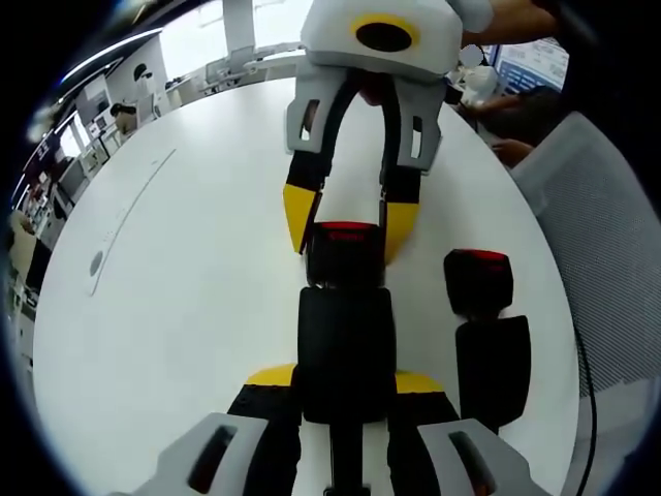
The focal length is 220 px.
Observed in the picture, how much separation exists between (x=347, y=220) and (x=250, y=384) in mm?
144

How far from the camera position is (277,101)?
1.141 ft

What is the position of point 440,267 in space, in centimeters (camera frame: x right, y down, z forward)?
(8.0, 0.2, 16.3)

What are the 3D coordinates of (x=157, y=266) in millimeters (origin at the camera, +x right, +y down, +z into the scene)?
(-179, 1, 159)

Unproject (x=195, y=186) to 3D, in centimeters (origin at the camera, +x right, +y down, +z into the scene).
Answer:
(-17.6, -9.6, 21.2)

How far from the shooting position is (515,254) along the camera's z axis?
172 millimetres

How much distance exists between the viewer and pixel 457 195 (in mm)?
206

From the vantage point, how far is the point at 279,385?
8.3 cm

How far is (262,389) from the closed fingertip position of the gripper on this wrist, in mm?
52

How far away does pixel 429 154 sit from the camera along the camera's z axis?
0.12 meters

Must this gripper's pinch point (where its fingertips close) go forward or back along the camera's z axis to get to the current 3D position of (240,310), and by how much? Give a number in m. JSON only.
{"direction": "forward", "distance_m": 0.028}

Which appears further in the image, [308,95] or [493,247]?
[493,247]

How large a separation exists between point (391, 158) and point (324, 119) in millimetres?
50

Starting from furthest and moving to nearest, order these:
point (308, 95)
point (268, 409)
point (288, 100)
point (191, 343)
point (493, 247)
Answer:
point (288, 100) → point (493, 247) → point (191, 343) → point (308, 95) → point (268, 409)

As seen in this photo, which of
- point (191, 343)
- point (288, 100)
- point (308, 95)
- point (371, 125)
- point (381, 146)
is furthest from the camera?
point (288, 100)

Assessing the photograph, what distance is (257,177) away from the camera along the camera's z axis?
0.21m

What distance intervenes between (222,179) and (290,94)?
322 millimetres

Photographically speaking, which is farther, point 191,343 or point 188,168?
point 188,168

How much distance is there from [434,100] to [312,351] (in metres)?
0.16

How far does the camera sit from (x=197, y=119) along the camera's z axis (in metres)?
0.35

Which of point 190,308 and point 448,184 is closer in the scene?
point 190,308

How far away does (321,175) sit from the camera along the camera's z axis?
0.13 m

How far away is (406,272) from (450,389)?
93mm

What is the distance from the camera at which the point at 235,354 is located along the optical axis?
5.03 inches

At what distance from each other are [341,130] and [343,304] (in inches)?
10.21

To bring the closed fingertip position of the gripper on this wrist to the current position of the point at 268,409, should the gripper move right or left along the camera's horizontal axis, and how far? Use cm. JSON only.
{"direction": "left", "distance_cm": 3.1}

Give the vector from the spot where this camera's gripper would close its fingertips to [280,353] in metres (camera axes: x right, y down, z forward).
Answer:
(-0.042, -0.001, 0.014)
